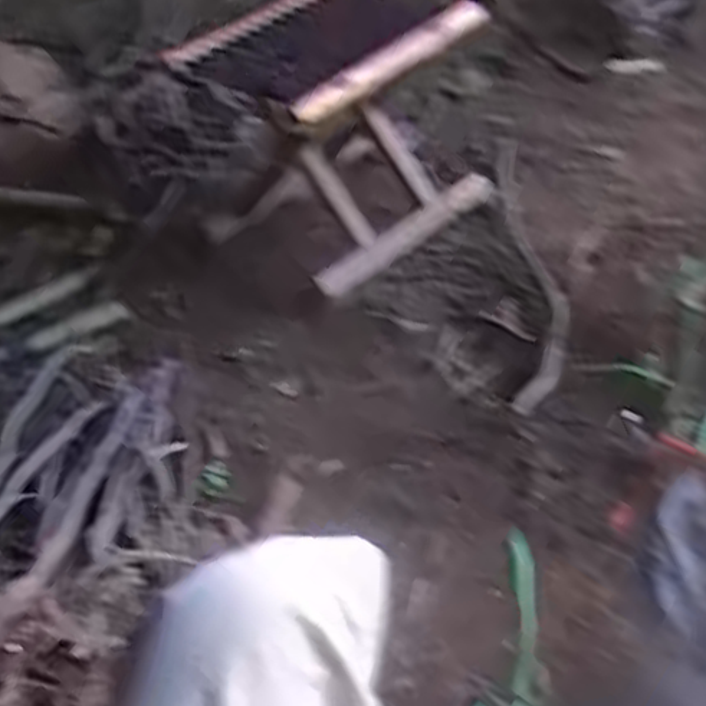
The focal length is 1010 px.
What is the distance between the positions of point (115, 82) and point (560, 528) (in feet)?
3.98

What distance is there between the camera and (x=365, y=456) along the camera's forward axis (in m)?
1.22

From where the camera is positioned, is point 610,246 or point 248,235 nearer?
point 610,246

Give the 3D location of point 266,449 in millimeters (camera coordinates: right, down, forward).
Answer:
(-107, 120, 1249)

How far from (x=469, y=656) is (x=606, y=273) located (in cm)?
52.7

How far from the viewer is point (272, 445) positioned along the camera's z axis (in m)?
1.25

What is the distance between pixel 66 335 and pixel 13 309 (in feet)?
0.48

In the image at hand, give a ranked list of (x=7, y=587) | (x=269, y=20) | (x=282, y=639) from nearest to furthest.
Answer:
(x=282, y=639), (x=7, y=587), (x=269, y=20)

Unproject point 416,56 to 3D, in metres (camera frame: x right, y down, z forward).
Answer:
(0.081, -0.375, 1.293)

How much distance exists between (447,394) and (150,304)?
1.652 feet

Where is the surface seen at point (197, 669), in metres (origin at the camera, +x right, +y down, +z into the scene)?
(-0.077, 0.157, 0.494)

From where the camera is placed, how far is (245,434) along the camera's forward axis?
1.26 metres

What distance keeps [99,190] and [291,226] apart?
0.40 metres

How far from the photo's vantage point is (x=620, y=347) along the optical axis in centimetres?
118.8

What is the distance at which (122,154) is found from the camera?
1709 millimetres

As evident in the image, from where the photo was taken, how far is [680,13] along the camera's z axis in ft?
5.67

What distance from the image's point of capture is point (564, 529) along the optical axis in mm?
1086

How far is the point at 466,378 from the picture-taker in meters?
1.23

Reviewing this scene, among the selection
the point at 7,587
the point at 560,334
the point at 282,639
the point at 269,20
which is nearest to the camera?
the point at 282,639

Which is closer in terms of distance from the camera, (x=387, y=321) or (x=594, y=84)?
(x=387, y=321)

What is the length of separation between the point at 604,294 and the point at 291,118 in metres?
0.44

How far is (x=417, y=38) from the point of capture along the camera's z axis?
1299 millimetres

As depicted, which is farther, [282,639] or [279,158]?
[279,158]
